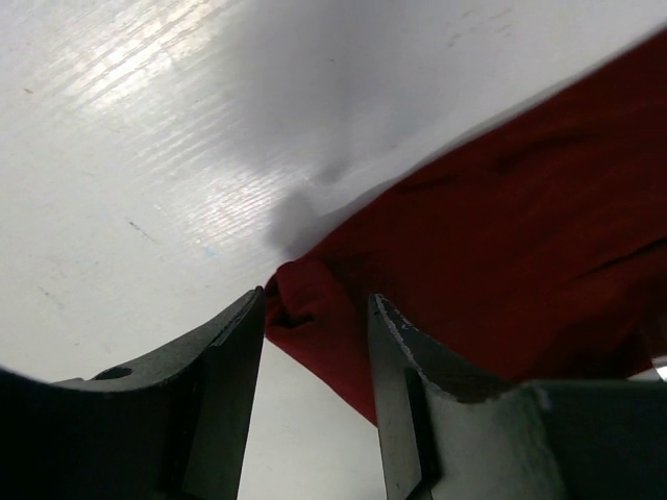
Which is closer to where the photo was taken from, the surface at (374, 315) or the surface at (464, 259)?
The surface at (374, 315).
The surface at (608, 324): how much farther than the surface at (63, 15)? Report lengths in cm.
12 centimeters.
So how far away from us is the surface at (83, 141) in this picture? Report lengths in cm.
17 centimeters.
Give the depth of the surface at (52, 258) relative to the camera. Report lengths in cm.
20 centimeters.
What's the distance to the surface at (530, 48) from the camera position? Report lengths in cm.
17 centimeters.
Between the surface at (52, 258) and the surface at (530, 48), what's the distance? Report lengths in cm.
24 centimeters.
